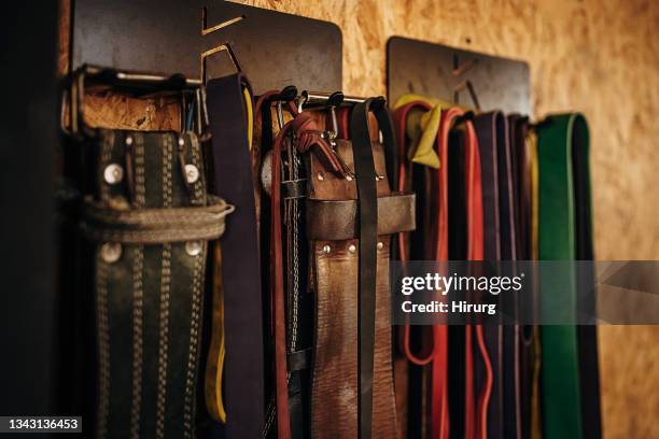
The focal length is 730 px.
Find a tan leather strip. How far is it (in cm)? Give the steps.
Position in the image: (155, 223)
Endpoints: (81, 225), (223, 221)
Size in pixels = √((223 − 81)² + (225 − 221)²) = 142 px
Real size ≈ 11.9 cm
Depth = focal length × real size / size in pixels = 730 × 11.9 / 142 = 61.2 cm
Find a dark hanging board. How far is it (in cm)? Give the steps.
Position in the image: (456, 73)
Endpoints: (387, 61), (530, 90)
Size in pixels = √((530 − 387)² + (90 − 61)²) = 146 px
Real size ≈ 18.5 cm
Depth = focal length × real size / size in pixels = 730 × 18.5 / 146 = 92.5 cm
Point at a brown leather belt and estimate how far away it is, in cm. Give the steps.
Position in the image: (341, 273)
Endpoints: (341, 118), (345, 435)
Size in pixels = √((345 − 341)² + (435 − 118)²) = 317 px
Real size ≈ 31.4 cm
Depth = focal length × real size / size in pixels = 730 × 31.4 / 317 = 72.3 cm
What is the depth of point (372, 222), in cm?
71.6
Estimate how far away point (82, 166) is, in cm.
63.2
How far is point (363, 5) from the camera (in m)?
0.862
